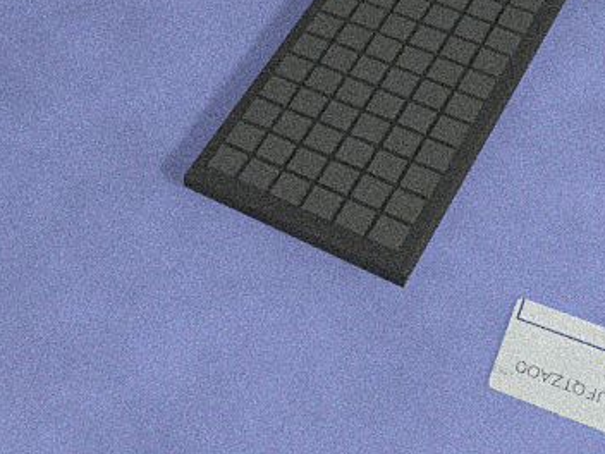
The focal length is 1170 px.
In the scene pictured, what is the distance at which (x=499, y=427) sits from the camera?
22.39 inches

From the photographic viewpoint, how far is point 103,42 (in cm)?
69.9

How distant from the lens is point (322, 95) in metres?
0.661

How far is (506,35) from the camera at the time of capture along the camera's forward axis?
0.686m

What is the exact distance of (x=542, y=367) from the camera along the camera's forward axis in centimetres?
58.6

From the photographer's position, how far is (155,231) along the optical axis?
623mm

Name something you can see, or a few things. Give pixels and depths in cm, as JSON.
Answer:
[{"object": "keyboard", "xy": [413, 47], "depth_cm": 68.3}]
